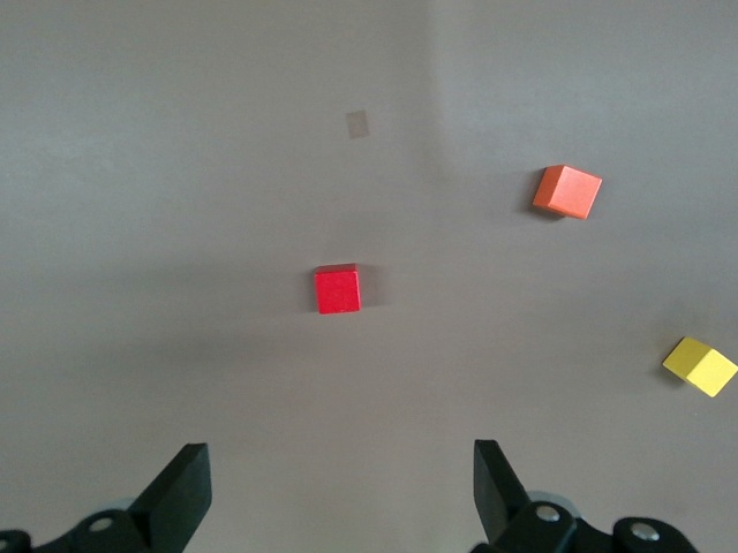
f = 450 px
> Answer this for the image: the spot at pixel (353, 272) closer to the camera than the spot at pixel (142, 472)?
Yes.
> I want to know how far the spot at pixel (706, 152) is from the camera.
About 54.2 centimeters.
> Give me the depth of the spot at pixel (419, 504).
About 63.0 centimeters.
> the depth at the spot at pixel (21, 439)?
About 58.6 centimeters.
